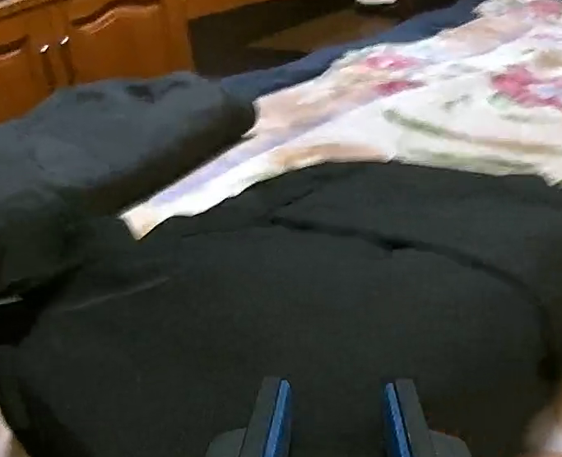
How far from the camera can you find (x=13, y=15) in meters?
0.916

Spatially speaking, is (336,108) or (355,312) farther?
(336,108)

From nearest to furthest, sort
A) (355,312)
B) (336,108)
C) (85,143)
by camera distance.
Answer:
(355,312) < (85,143) < (336,108)

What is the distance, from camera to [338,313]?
19.0cm

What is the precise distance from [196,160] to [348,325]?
14.22 inches

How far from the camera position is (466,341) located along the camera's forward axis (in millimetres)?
176

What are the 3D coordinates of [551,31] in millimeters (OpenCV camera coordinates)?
(627, -480, 1064)

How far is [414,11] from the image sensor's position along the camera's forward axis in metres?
1.313

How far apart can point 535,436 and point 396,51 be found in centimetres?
83.5

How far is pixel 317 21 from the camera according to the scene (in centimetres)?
153.1

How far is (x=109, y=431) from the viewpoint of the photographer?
0.146 m

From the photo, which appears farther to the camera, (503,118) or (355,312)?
(503,118)

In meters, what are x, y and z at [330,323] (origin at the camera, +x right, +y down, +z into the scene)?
(0.018, 0.034, 0.186)

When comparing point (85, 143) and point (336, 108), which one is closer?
point (85, 143)

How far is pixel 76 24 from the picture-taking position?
40.62 inches

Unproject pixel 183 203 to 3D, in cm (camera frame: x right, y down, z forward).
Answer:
(-8.0, -2.0, 42.2)

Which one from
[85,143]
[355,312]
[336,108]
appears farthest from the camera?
[336,108]

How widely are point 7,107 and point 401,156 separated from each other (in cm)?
86.4

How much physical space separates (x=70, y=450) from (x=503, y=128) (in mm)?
518

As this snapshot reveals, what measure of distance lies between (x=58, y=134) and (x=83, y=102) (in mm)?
69

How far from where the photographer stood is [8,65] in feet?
3.101

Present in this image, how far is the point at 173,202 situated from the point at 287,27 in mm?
1271

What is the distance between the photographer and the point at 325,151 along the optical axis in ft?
1.606
